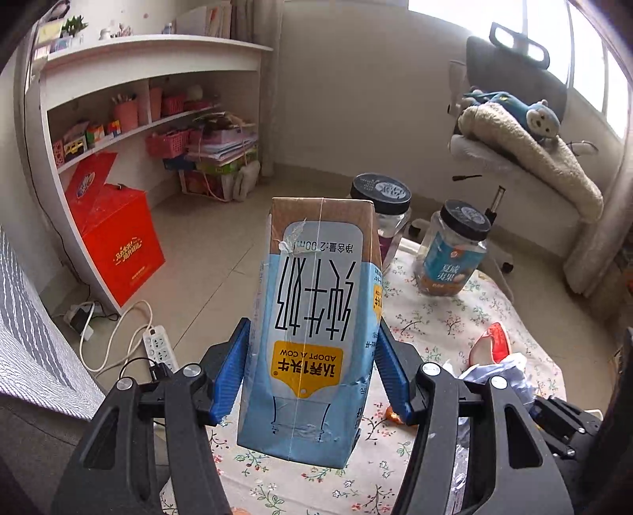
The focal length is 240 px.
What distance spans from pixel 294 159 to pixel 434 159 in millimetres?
740

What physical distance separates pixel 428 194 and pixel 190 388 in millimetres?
1344

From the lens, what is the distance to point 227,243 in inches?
35.22

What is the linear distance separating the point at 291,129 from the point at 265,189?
35.0cm

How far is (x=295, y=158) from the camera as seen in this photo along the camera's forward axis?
1.246 metres

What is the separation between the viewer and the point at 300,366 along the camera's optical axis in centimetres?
8.7

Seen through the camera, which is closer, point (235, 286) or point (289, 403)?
point (289, 403)

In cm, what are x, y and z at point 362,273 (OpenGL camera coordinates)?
(2.0, -0.4, -9.4)

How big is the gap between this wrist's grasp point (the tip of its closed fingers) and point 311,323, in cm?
4.1

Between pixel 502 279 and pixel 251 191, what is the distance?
1.213m

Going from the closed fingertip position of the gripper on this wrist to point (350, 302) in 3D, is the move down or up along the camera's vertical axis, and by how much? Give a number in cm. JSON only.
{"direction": "up", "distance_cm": 2.0}

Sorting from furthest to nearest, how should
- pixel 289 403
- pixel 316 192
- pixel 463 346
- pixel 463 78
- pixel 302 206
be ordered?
1. pixel 316 192
2. pixel 463 78
3. pixel 463 346
4. pixel 302 206
5. pixel 289 403

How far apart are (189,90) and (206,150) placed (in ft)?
1.071

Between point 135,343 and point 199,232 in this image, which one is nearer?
point 135,343

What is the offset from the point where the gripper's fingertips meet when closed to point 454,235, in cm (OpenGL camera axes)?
(22.3, 7.6, -20.3)

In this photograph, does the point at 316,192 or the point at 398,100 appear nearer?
the point at 398,100

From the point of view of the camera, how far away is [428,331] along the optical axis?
35.3 cm

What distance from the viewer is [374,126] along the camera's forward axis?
1.026m

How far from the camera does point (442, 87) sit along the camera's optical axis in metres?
0.789

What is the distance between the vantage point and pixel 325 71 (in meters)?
0.898

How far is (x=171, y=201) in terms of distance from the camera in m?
1.094

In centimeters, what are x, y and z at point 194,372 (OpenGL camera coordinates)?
(-3.9, -3.7, -7.0)

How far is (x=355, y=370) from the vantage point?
85mm

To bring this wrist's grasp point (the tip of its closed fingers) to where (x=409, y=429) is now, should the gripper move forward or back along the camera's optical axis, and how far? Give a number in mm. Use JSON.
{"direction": "forward", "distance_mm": 108}

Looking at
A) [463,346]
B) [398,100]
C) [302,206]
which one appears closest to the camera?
[302,206]

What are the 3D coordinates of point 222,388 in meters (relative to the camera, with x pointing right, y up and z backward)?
(-0.030, -0.042, -0.070)

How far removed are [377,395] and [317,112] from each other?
3.933ft
